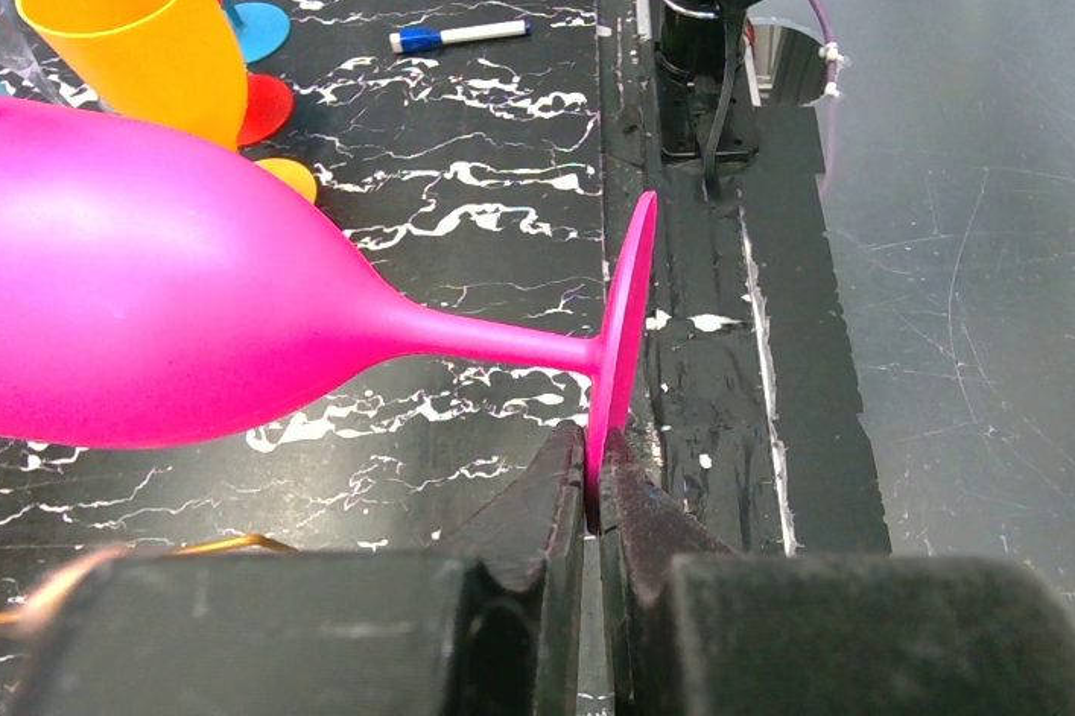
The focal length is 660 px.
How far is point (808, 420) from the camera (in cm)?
38.2
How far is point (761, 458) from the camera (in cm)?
37.4
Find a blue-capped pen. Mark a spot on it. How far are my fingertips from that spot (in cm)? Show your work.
Where the fingertips would meet: at (590, 436), depth ≈ 14.9 cm
Blue-capped pen: at (417, 38), depth ≈ 51.8 cm
Ahead = object depth − fingertip depth = 51.8 − 14.9 = 36.9 cm
Right of the fingertips ≈ -14.3 cm
Down from the fingertips ≈ -27.1 cm
Total distance = √(ahead² + right² + down²) = √(36.9² + (-14.3)² + (-27.1)²) = 48.0 cm
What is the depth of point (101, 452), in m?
0.385
